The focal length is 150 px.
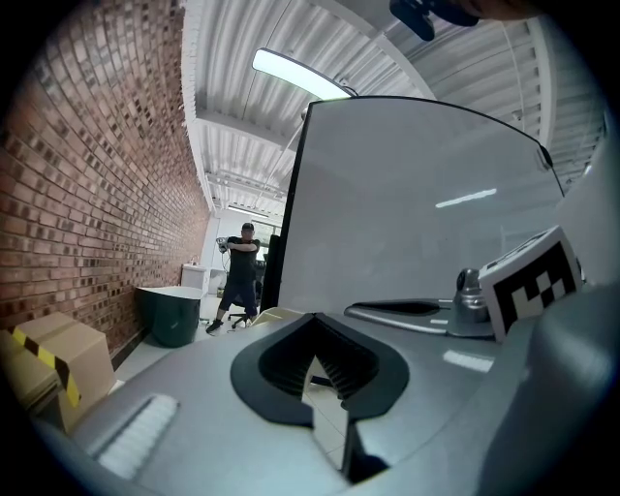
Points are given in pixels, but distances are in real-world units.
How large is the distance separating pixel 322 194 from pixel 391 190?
167 millimetres

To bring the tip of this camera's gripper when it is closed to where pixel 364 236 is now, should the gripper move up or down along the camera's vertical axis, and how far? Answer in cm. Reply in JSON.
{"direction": "up", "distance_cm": 7.3}

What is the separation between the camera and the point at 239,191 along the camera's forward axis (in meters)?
3.40

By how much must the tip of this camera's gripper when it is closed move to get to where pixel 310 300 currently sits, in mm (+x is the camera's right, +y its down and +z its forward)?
(-8, 65, 194)

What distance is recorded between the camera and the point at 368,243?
296 millimetres

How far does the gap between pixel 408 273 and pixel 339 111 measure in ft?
1.81

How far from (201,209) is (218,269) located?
5.622 ft

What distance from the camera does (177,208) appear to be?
1672 millimetres

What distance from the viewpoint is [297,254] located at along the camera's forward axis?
333 mm

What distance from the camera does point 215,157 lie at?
2299 millimetres

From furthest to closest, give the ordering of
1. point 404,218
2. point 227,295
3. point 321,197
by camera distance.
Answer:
point 227,295 > point 321,197 > point 404,218

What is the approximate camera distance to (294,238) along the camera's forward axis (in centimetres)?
34.2

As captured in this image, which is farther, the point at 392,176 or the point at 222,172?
the point at 222,172

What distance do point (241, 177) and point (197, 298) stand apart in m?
2.66

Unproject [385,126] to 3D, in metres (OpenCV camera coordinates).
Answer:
(0.225, -0.363, 0.341)

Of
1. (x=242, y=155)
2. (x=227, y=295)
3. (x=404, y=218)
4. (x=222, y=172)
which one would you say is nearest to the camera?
(x=404, y=218)

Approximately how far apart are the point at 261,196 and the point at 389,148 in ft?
11.51

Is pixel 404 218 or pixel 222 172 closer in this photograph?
pixel 404 218

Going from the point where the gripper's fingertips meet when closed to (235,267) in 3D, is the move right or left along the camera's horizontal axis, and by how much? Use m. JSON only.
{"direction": "left", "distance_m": 1.110}

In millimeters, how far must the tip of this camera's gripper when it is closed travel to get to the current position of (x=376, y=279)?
209

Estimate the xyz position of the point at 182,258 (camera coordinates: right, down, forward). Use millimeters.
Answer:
(-2390, 226, 2213)

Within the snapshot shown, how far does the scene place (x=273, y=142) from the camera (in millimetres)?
1811

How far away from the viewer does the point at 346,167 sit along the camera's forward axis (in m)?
0.35

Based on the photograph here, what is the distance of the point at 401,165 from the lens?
12.08 inches

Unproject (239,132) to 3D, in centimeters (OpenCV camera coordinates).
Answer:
(-97.2, -156.6, 158.9)

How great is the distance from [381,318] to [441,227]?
293 millimetres

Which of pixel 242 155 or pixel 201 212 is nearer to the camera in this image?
pixel 242 155
